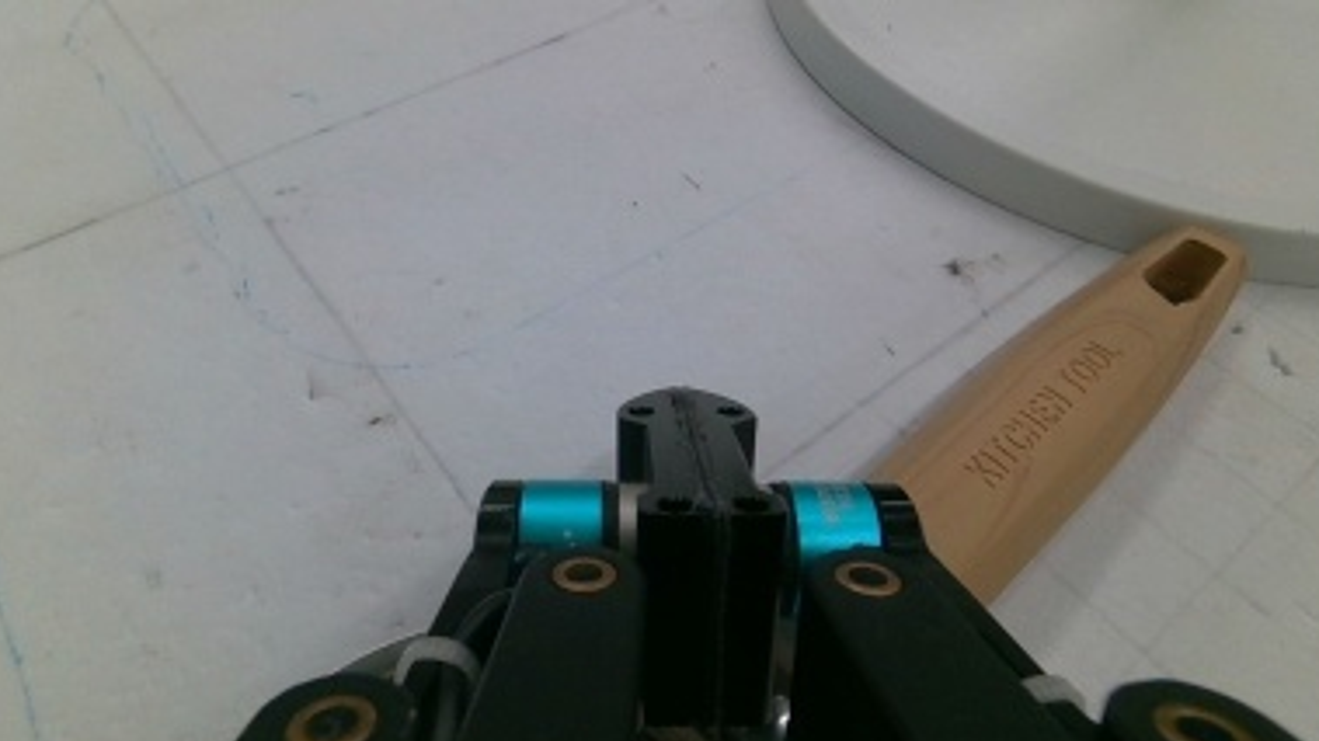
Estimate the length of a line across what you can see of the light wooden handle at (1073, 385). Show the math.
True size ≈ 2.3 cm
Opposite edges: (1022, 334), (1130, 442)
Size in pixels = √((1130 - 1022)² + (442 - 334)²) = 153 px
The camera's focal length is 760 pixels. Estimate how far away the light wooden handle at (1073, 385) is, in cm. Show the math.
Depth = focal length · true size / size in pixels = 760 · 2.3 / 153 = 11.4 cm
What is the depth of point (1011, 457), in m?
0.107
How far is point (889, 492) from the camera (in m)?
0.082
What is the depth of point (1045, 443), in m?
0.108
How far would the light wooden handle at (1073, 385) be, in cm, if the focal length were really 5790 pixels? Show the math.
Depth = focal length · true size / size in pixels = 5790 · 2.3 / 153 = 87.0 cm
